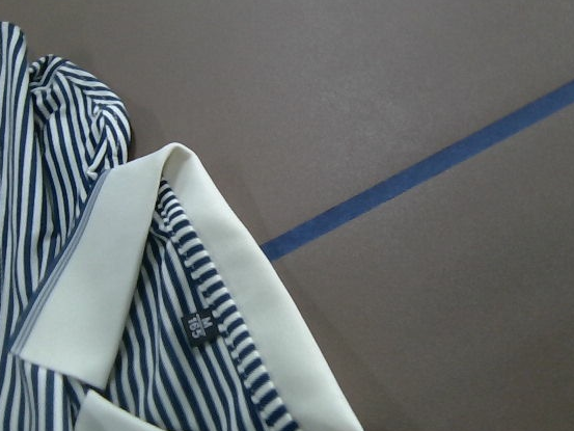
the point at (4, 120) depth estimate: 276 mm
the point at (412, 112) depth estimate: 235 mm
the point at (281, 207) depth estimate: 229 mm
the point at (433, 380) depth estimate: 180 mm
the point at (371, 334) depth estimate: 193 mm
